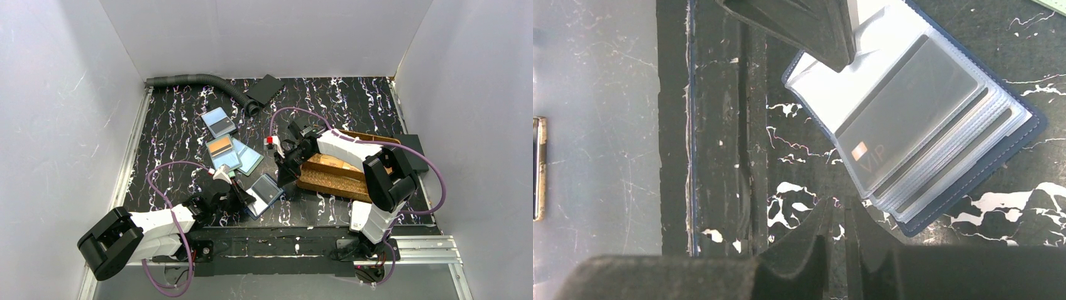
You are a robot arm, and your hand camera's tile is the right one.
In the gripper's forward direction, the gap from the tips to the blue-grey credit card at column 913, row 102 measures 58 millimeters.
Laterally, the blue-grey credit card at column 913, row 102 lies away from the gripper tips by 49 millimeters to the right.
